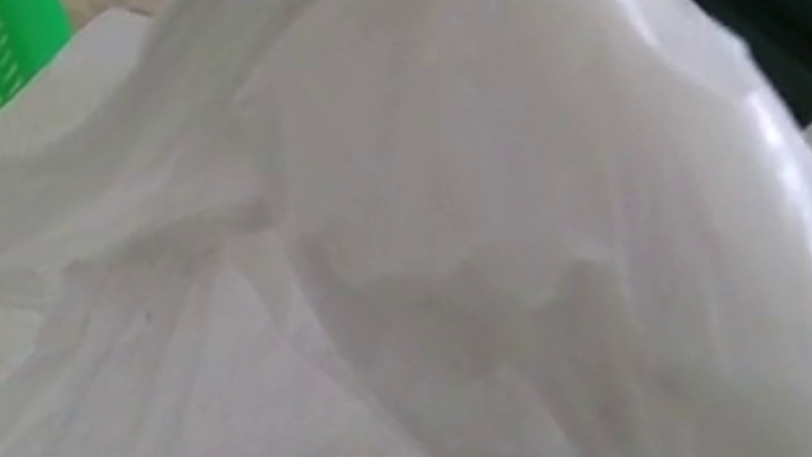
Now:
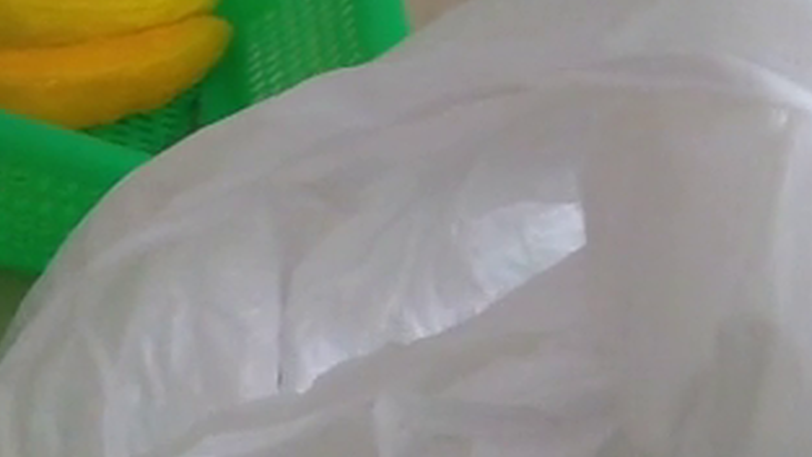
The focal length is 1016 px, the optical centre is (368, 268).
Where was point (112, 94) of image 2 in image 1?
out of view
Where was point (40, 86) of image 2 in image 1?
out of view
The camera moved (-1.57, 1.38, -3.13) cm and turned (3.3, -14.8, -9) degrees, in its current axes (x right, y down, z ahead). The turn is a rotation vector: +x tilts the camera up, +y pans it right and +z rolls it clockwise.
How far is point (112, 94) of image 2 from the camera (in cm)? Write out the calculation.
Same point in image 1: out of view, so can't triangulate
Depth by eye ~ 39.6 cm
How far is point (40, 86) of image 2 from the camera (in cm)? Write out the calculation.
Same point in image 1: out of view, so can't triangulate
Depth by eye ~ 37.0 cm
